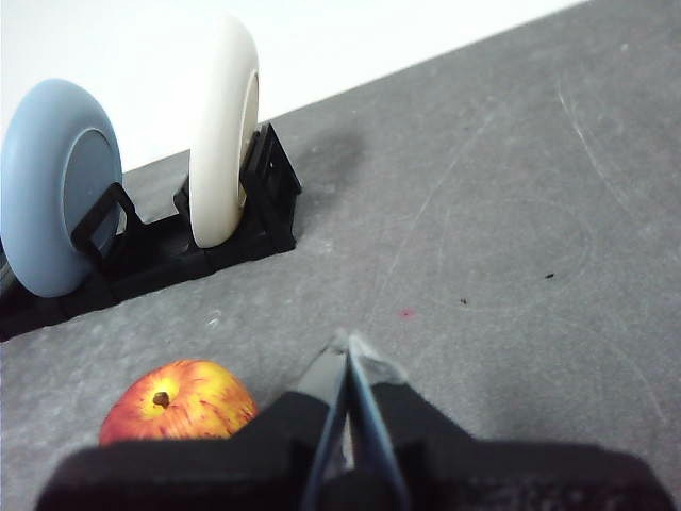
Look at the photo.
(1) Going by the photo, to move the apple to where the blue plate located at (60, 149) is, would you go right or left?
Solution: left
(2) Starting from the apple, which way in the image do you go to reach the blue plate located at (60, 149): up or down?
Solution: up
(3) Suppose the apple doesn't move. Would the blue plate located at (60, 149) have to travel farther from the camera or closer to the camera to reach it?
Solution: closer
